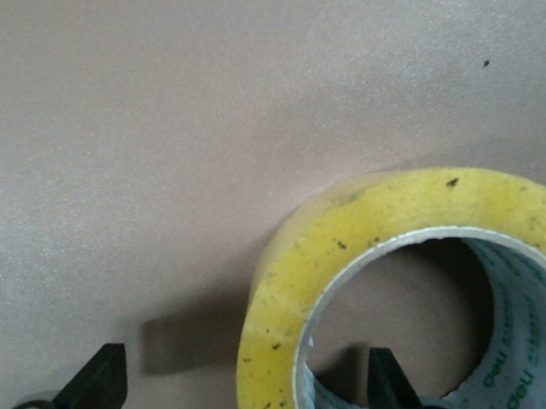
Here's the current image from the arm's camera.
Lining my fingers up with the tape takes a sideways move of 3.7 inches to the right.
